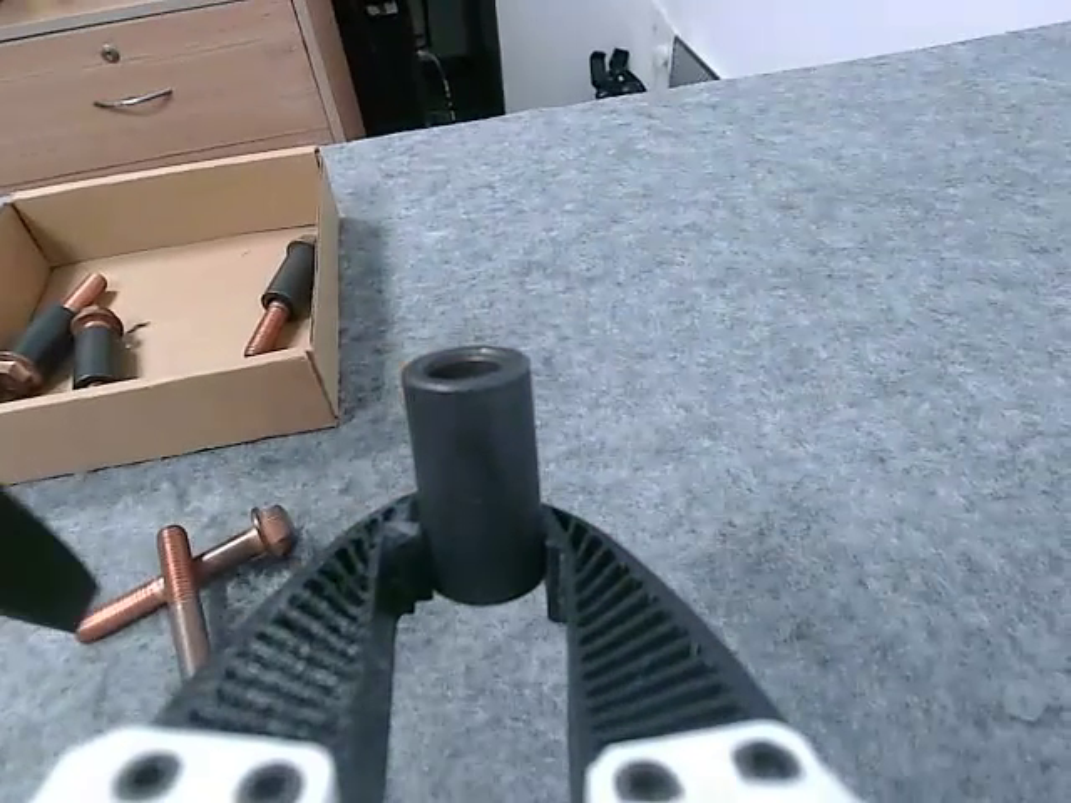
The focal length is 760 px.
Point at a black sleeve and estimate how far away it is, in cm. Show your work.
Location: (472, 470)
Edges: (464, 347), (486, 604)
Size in the image = √((486 - 464)² + (604 - 347)²) = 258 px
Physical size ≈ 4.2 cm
Distance from the camera = focal length · physical size / size in the image = 760 · 4.2 / 258 = 12.4 cm
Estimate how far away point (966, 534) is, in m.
0.230
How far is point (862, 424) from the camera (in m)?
0.258
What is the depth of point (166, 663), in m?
0.239
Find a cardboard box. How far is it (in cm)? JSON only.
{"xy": [186, 404], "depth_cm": 27.1}
